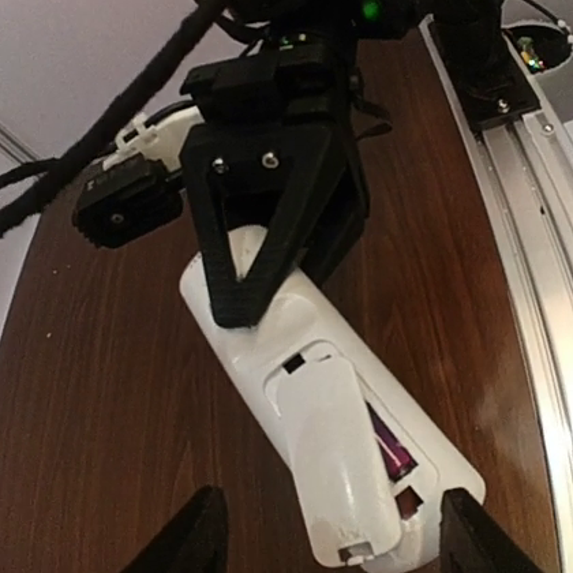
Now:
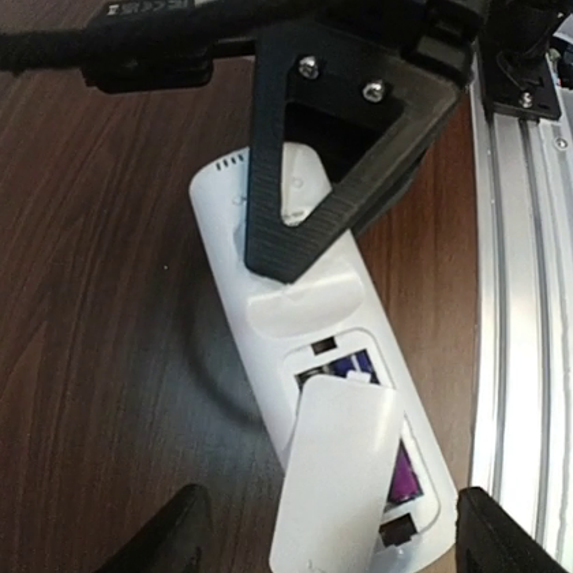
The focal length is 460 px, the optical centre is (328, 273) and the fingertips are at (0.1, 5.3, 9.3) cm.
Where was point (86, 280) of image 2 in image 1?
[210, 398]
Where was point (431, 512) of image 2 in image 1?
[431, 480]
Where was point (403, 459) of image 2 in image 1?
[388, 436]
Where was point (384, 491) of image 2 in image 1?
[375, 468]
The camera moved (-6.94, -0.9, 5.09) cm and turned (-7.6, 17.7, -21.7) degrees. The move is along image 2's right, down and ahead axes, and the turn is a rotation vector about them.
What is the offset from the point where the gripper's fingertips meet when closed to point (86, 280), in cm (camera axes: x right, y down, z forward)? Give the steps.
Same point in image 1: (210, 398)
Lens distortion: too large to triangulate
Estimated depth: about 27.1 cm
Right of the camera: about -15.7 cm
Down from the camera: about 0.5 cm
Offset = (right, down, depth) - fingertips = (-15.7, 0.5, 27.1) - (0.1, 5.3, 9.3) = (-15.8, -4.8, 17.8) cm
Would closing now pinch that exact spot? no
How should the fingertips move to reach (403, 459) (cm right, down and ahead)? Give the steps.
Same point in image 1: (388, 436)
Lens distortion: significant, but it mostly cancels in the depth
Without the rotation = (388, 436) rotated by (7.6, -17.7, 21.7) degrees = (195, 358)
Parallax in x = 195 - 403 = -208 px
Pixels from centre = 195 - 328 = -133 px
Depth = (focal length * move right - pixels from centre * move ahead) / parallax = (460 * (-6.94) - (-133) * 5.09) / (-208) = (-3192.4 - (-676.97)) / (-208) = -2515.43 / (-208) = 12.1 cm
Right of the camera: about 2.1 cm
Down from the camera: about 5.2 cm
Offset = (right, down, depth) - fingertips = (2.1, 5.2, 12.1) - (0.1, 5.3, 9.3) = (2.0, -0.1, 2.8) cm
Would closing now pinch that exact spot? no
